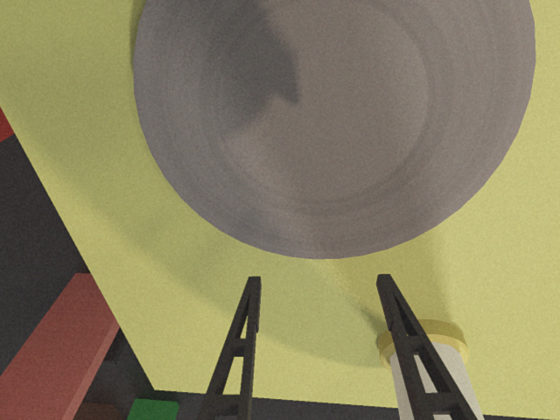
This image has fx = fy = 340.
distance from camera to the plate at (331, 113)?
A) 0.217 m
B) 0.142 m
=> A
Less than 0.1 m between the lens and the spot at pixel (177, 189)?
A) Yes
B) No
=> B
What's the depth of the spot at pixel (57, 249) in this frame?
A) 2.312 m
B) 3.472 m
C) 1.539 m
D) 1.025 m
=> C
